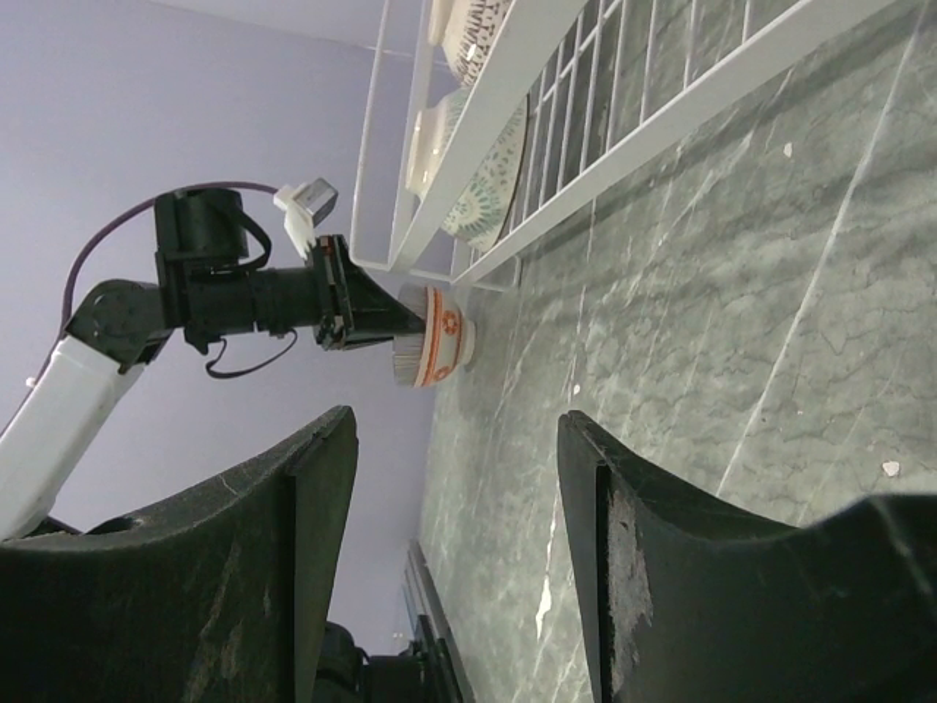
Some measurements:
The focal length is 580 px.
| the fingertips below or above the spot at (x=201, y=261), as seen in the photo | Below |
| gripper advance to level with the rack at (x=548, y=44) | 0.057m |
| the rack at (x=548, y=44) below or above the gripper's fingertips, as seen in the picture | Above |
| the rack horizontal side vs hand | Right |
